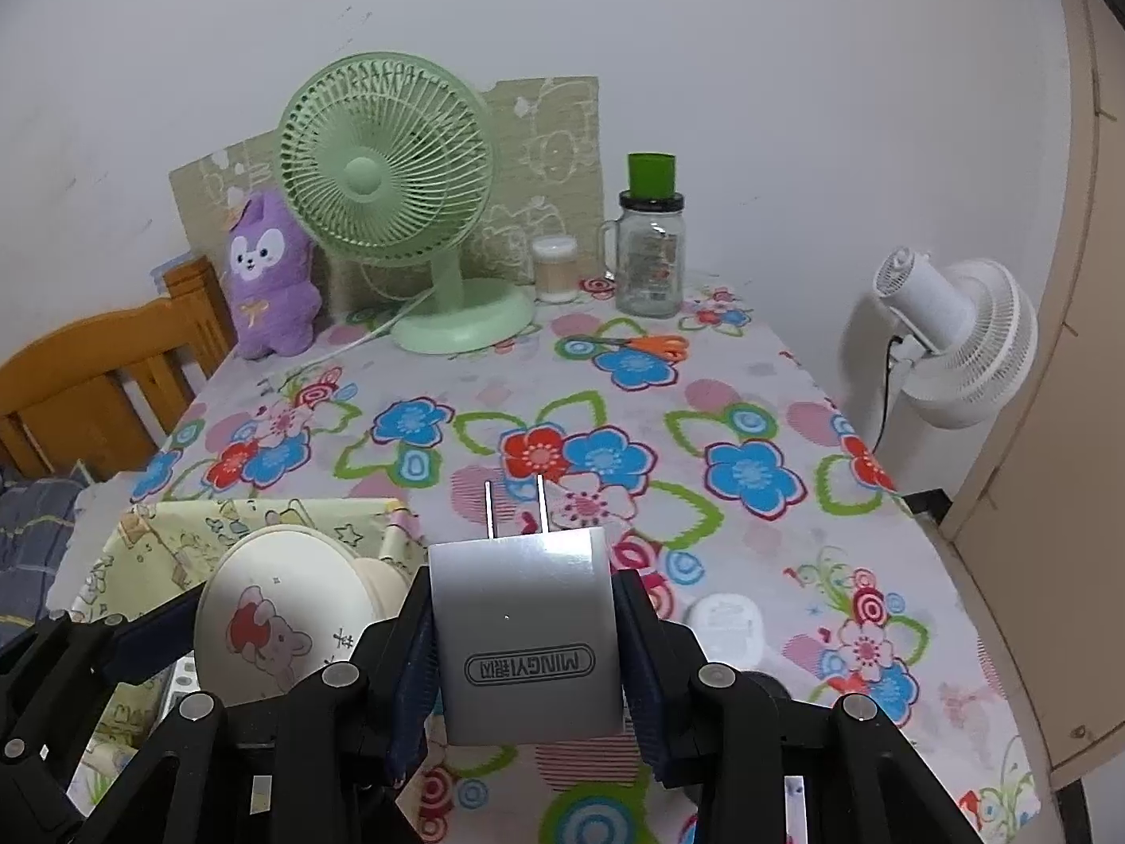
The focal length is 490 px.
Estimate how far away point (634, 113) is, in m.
0.494
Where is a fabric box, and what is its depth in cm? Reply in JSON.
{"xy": [158, 534], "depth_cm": 24.4}
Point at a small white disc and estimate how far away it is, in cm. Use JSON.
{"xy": [727, 622], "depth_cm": 23.5}
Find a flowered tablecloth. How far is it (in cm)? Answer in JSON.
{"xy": [612, 430], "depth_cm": 39.3}
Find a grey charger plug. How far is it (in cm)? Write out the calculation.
Position in the image: (523, 622)
Opposite edges: (435, 620), (613, 602)
Apparent size = √((613 − 435)² + (620 − 602)²) = 179 px
Real size ≈ 3.7 cm
Depth = focal length × real size / apparent size = 490 × 3.7 / 179 = 10.1 cm
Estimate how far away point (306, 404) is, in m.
0.474
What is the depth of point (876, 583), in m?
0.255
